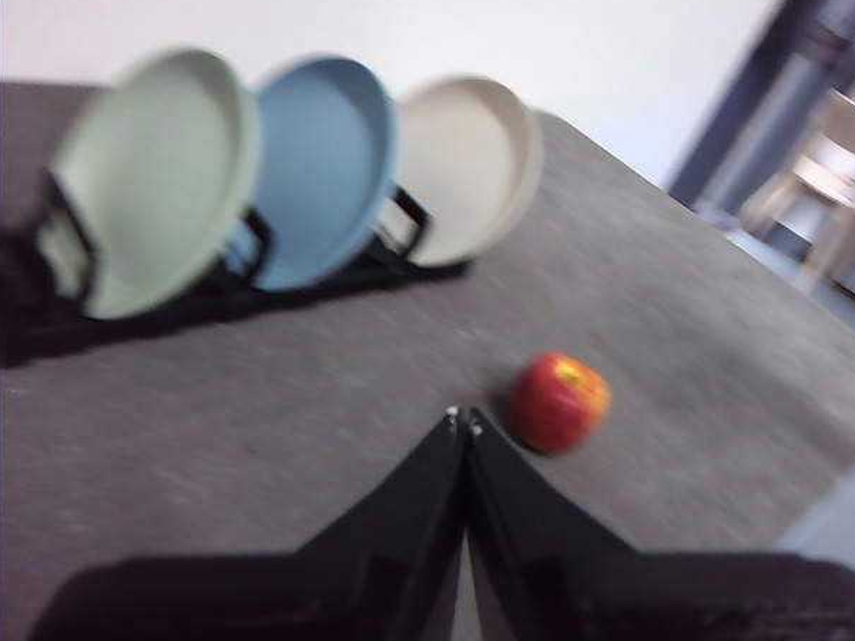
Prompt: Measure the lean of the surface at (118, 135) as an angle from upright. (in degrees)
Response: 36 deg

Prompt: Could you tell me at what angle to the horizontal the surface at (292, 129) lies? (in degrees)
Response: 58 deg

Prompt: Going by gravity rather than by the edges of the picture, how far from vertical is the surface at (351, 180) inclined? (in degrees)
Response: 28 deg

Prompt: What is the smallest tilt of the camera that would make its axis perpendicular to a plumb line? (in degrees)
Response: 37 deg

